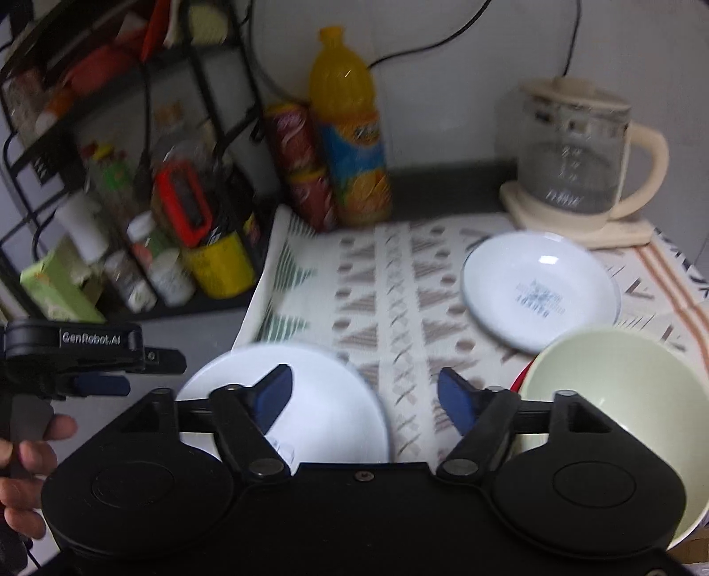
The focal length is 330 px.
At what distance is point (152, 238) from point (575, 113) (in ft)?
1.718

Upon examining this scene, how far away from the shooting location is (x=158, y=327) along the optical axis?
1.333ft

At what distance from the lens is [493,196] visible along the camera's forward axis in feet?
1.523

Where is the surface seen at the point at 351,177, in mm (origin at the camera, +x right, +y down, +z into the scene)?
(-17, -148, 409)

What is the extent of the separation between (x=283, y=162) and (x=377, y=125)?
0.454 ft

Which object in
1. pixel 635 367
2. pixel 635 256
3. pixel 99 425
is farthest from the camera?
pixel 635 256

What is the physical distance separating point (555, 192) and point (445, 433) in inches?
11.76

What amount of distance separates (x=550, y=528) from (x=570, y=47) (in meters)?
0.583

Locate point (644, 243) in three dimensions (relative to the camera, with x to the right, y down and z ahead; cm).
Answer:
(41.0, -7.1, 34.9)

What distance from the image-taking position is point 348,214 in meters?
0.455

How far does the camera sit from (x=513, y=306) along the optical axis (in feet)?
1.064

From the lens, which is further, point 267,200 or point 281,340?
point 267,200

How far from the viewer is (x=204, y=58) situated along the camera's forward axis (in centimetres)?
33.1

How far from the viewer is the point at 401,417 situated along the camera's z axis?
0.868 ft

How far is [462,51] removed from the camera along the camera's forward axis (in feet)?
1.176

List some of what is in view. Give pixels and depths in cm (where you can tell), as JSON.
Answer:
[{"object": "small white plate", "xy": [539, 288], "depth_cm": 33.1}, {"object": "cream bowl", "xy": [621, 399], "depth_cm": 17.5}, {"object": "red can", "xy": [300, 164], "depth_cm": 41.9}, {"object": "orange juice bottle", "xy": [350, 142], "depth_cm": 37.4}, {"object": "glass kettle", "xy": [571, 164]}]

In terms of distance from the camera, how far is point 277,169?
0.473m

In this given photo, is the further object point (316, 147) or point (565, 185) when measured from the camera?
point (316, 147)
